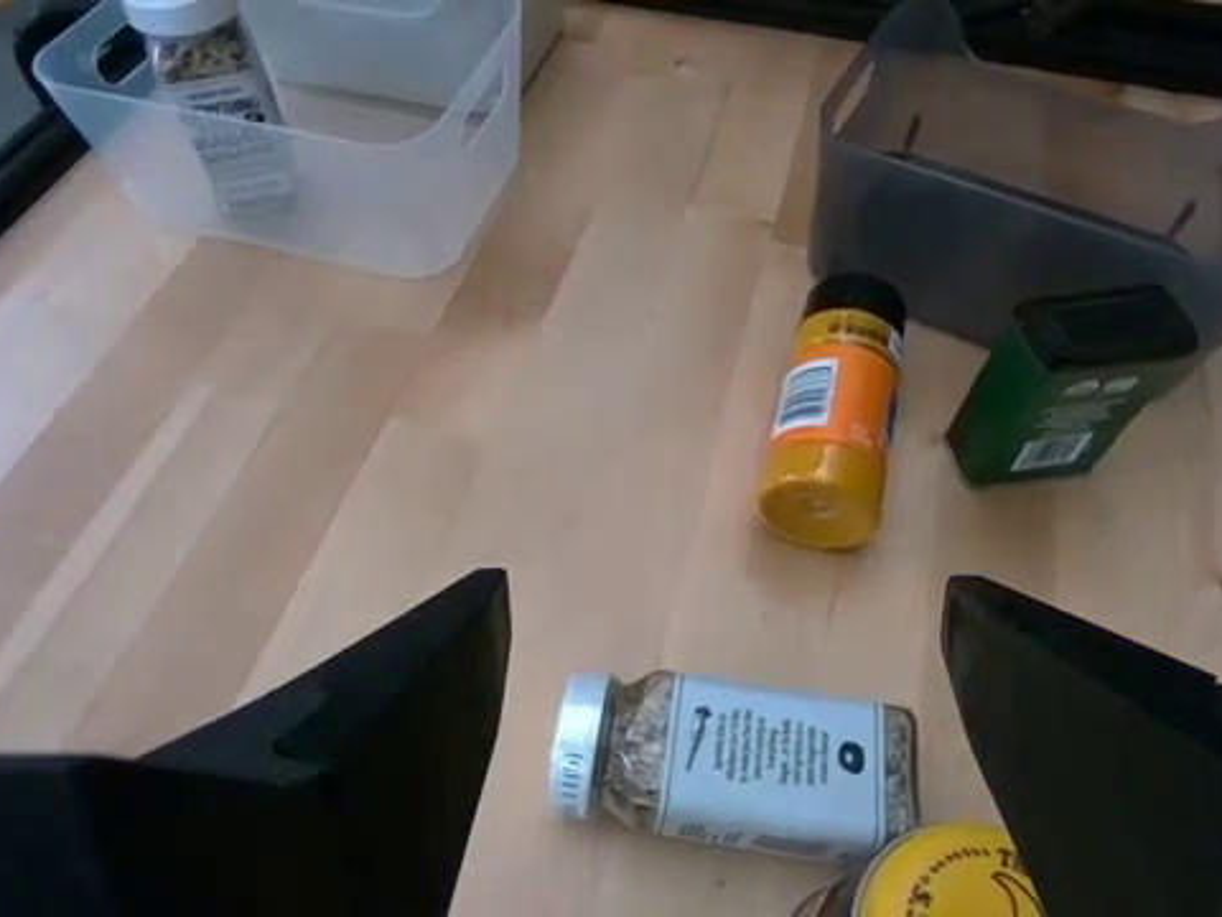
Would a robot be mistaken if it reported that the white-capped bottle at column 204, row 80 appears right of the orange bottle at column 828, row 444 in the camera image? Answer in JSON.
Answer:
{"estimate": "yes"}
Panning which way, right or left, would be sensible if you want the orange bottle at column 828, row 444 centred in the shot? Answer in JSON.
Answer:
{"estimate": "right"}
